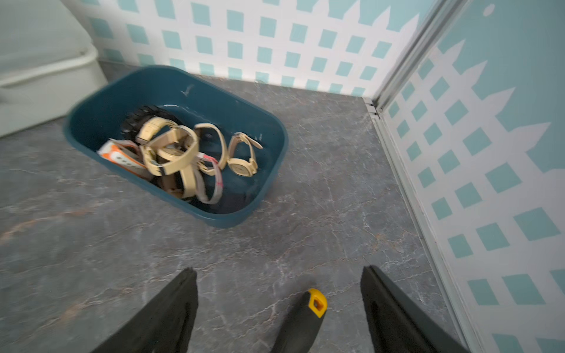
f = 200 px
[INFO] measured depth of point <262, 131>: 306 millimetres.
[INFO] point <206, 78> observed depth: 400 millimetres.
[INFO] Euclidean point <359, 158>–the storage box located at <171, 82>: 342 millimetres.
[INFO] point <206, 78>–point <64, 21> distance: 197 millimetres.
